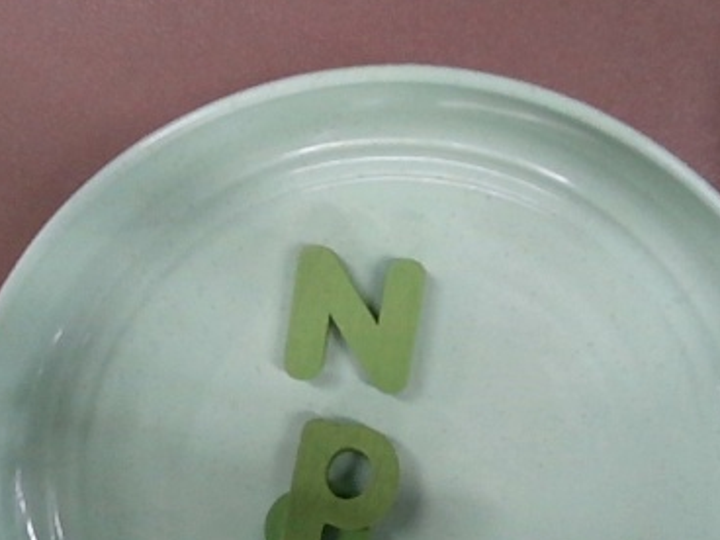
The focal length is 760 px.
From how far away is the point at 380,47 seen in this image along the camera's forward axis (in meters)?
0.181

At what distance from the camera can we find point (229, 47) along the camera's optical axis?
183 millimetres

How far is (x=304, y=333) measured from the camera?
0.575ft

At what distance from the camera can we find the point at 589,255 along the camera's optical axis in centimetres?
17.5

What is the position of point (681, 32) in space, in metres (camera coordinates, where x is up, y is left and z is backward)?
(0.055, -0.075, -0.177)

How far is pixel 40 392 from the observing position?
17.6cm

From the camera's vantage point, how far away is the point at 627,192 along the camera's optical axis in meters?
0.163

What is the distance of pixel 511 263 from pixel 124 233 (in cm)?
8.8

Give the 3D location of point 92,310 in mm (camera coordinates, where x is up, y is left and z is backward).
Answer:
(-9, 62, -177)

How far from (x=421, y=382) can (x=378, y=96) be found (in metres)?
0.068

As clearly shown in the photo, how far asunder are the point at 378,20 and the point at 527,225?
0.194ft

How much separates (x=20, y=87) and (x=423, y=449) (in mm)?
130

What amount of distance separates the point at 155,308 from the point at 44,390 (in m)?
0.031

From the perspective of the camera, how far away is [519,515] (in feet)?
0.601

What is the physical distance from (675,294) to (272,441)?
0.102 m

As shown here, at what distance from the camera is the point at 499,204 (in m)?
0.176

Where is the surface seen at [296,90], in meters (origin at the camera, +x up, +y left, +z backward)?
(0.035, 0.012, -0.153)

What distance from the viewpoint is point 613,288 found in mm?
176
